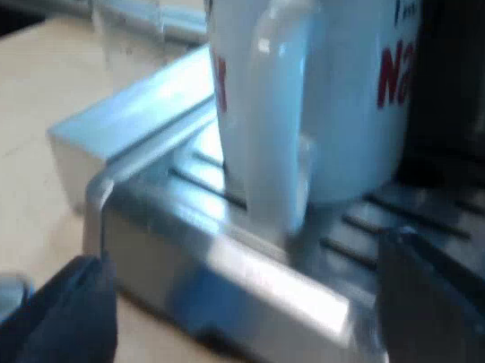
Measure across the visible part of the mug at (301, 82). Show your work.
True size ≈ 7.2 cm
Edge pixels: (215, 82), (410, 82)
Size in the image = 410 − 215 = 195 px
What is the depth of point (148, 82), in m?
0.329
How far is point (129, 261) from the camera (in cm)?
23.5
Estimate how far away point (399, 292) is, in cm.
10.2
